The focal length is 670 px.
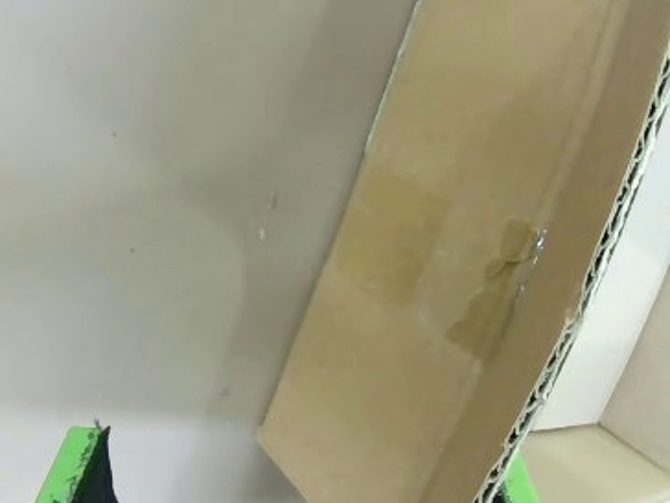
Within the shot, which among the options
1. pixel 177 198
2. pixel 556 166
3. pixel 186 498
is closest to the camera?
pixel 556 166

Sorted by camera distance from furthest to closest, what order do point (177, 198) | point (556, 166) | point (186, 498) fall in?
point (186, 498), point (177, 198), point (556, 166)

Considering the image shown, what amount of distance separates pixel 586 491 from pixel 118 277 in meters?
0.33

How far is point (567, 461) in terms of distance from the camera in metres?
0.44

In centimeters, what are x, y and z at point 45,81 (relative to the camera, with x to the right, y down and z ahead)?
(-9.6, -5.9, 20.6)

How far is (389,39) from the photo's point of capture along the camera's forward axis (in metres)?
0.28

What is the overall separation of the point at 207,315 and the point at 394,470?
10.1 cm

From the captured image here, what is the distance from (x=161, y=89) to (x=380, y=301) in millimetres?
118

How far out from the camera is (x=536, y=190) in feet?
0.70

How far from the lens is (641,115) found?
0.16m

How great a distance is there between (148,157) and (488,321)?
0.13m

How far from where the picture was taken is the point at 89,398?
25.8 centimetres

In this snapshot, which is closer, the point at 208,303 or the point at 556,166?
the point at 556,166

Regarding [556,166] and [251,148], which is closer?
[556,166]

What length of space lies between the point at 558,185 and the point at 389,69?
109mm

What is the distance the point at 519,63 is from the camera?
0.23m

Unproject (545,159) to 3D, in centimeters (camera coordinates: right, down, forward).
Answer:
(7.0, -3.1, 21.3)

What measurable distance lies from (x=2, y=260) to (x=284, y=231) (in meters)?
0.12

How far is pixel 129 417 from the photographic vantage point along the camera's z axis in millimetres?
272

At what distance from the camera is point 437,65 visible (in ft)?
0.86

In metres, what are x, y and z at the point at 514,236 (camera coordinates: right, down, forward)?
(0.060, -0.005, 0.218)

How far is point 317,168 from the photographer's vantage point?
0.929ft

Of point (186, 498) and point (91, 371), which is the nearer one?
point (91, 371)
